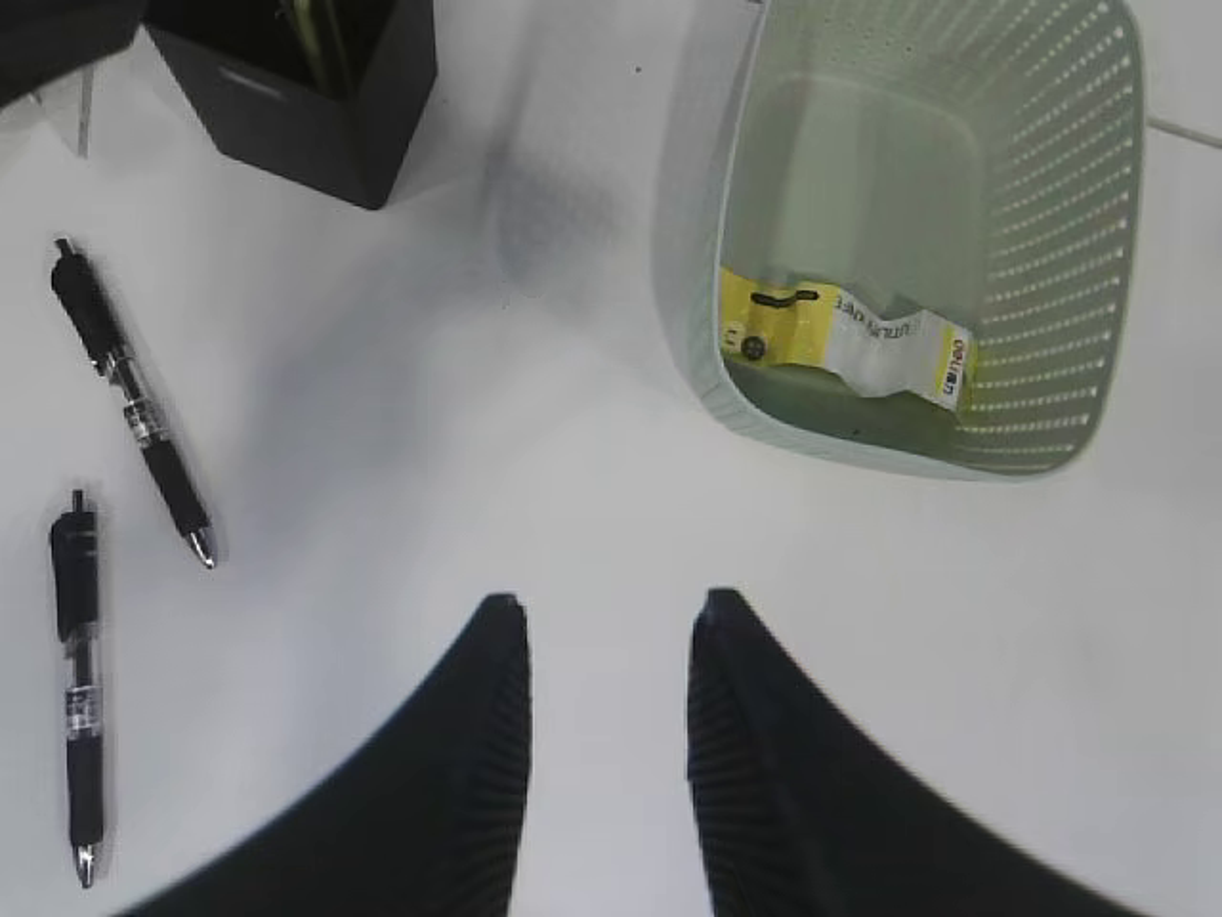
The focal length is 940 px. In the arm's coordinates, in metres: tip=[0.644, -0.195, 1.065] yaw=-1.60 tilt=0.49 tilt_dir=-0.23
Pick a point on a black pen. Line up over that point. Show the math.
Black pen: at (73, 281)
Where the gripper would land: (522, 518)
Offset right in the picture ≈ -0.178 m
Offset up in the picture ≈ 0.097 m
Picture right, in the arm's axes = (cos(yaw), sin(yaw)) = (cos(-1.60), sin(-1.60)) = (-0.029, -1.000)
Picture up, in the arm's axes = (-sin(yaw), cos(yaw)) = (1.000, -0.029)
Move = offset right * picture right + offset up * picture up = -0.178 * (-0.029, -1.000) + 0.097 * (1.000, -0.029) = (0.102, 0.175) m
Goal = tip + move = (0.644, -0.195) + (0.102, 0.175) = (0.746, -0.020) m
Distance to move = sqrt(0.102^2 + 0.175^2) = 0.203 m
Already lined up (within 0.02 m)? 0.203 >= 0.02, so no
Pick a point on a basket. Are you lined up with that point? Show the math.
Basket: at (936, 157)
Where the gripper would land: (522, 518)
Offset right in the picture ≈ 0.197 m
Offset up in the picture ≈ 0.169 m
Picture right, in the arm's axes = (cos(yaw), sin(yaw)) = (cos(-1.60), sin(-1.60)) = (-0.029, -1.000)
Picture up, in the arm's axes = (-sin(yaw), cos(yaw)) = (1.000, -0.029)
Move = offset right * picture right + offset up * picture up = 0.197 * (-0.029, -1.000) + 0.169 * (1.000, -0.029) = (0.163, -0.202) m
Goal = tip + move = (0.644, -0.195) + (0.163, -0.202) = (0.807, -0.397) m
Distance to move = sqrt(0.163^2 + (-0.202)^2) = 0.260 m
Lined up (within 0.02 m)? 0.260 >= 0.02, so no
